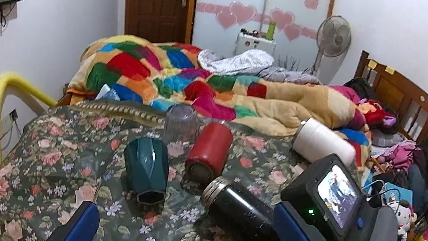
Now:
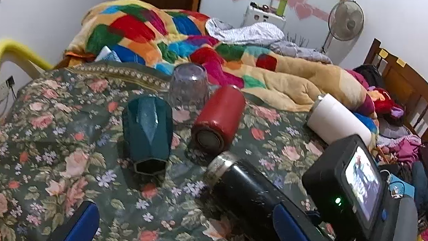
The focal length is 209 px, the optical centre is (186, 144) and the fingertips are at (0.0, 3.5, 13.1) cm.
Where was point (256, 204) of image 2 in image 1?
[248, 217]
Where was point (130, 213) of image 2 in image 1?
[135, 237]
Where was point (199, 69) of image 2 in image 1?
[189, 109]
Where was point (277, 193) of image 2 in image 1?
[266, 208]
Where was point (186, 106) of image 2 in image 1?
[180, 142]
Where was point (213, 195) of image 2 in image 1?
[208, 215]
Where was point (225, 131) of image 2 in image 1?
[214, 164]
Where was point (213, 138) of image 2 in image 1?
[204, 171]
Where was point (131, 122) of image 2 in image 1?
[132, 159]
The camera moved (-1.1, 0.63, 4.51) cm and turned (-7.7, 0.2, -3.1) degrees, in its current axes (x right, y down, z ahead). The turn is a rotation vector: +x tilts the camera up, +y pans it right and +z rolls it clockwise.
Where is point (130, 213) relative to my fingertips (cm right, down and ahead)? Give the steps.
Same point in image 1: (135, 237)
Lens distortion: too large to triangulate
Depth ≈ 23.5 cm
Right of the camera ≈ -6.7 cm
Down from the camera ≈ 8.4 cm
Offset = (right, down, depth) − fingertips = (-6.7, 8.4, 23.5) − (0.0, 3.5, 13.1) = (-6.7, 4.9, 10.4) cm
If I closed now, would that point be between the fingertips? no
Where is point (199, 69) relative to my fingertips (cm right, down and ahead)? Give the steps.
Same point in image 1: (189, 109)
Lens distortion: too large to triangulate
Depth ≈ 31.7 cm
Right of the camera ≈ 2.1 cm
Down from the camera ≈ -11.9 cm
Offset = (right, down, depth) − fingertips = (2.1, -11.9, 31.7) − (0.0, 3.5, 13.1) = (2.1, -15.4, 18.6) cm
If I closed now, would that point be between the fingertips? no
